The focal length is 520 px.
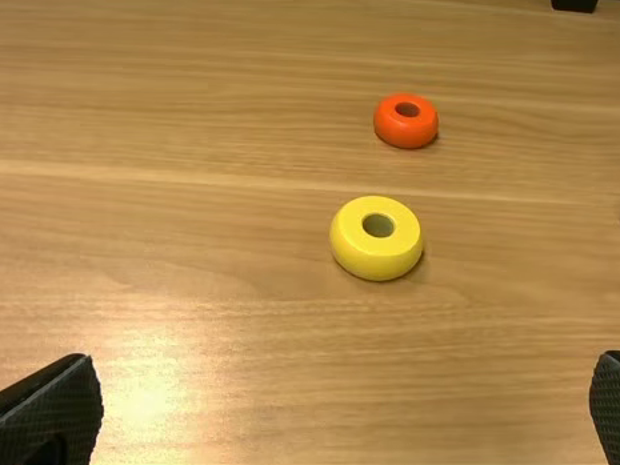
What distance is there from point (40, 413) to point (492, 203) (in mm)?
283

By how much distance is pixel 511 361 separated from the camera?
237mm

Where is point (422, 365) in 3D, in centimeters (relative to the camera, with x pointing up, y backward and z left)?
(-5.9, -23.3, -5.0)

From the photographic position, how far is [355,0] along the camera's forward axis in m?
0.50

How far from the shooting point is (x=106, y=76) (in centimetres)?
37.3

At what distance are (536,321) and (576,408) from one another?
0.145ft

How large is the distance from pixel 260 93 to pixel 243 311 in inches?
7.27

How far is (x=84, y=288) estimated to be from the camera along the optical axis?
251 millimetres

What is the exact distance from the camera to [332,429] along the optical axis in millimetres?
212

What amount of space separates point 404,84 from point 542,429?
268mm

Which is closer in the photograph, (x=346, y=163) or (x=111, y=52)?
(x=346, y=163)

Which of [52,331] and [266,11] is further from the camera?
[266,11]

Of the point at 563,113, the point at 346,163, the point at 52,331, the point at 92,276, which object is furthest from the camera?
the point at 563,113

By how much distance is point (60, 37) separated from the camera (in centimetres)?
40.4

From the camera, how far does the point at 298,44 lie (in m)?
0.43

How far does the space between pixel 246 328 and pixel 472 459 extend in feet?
0.36

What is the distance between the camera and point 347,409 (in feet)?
0.71

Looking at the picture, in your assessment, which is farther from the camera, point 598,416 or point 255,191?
point 255,191

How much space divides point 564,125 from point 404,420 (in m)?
0.27

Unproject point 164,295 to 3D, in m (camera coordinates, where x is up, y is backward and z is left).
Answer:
(-0.029, -0.250, 0.068)

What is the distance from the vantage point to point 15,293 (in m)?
0.25

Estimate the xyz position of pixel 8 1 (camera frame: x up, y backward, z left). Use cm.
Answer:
(19.4, -43.8, 25.2)

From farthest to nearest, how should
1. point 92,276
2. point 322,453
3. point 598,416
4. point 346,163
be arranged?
point 346,163
point 92,276
point 322,453
point 598,416
